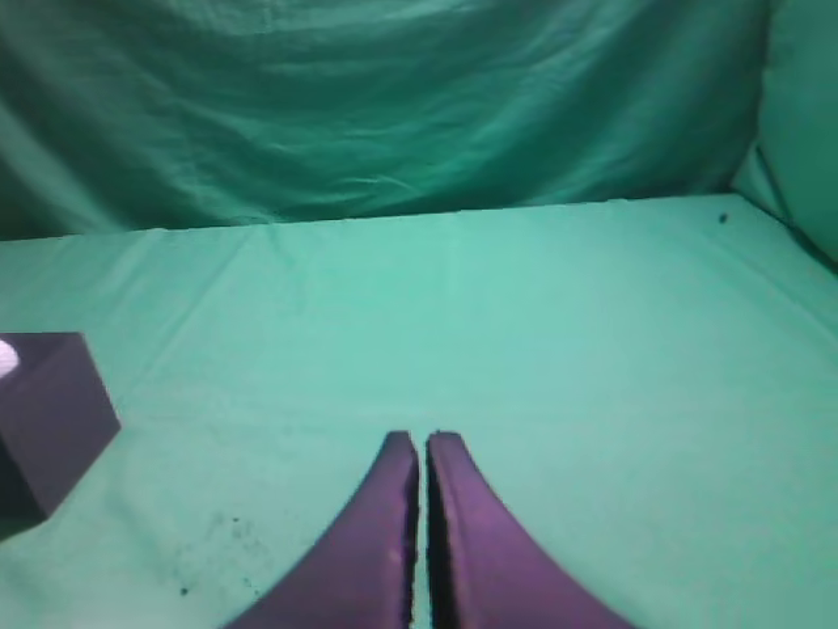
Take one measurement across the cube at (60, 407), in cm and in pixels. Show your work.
Actual span ≈ 10.1 cm
Edge pixels: (60, 333), (60, 503)
Span in the image = 503 − 333 = 170 px
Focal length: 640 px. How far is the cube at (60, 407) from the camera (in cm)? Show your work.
Depth = focal length × actual span ÷ span in the image = 640 × 10.1 ÷ 170 = 38.0 cm
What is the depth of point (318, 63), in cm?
62.4
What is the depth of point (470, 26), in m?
0.591
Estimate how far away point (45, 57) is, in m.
0.650
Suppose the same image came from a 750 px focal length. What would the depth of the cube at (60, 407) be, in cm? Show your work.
Depth = focal length × actual span ÷ span in the image = 750 × 10.1 ÷ 170 = 44.6 cm
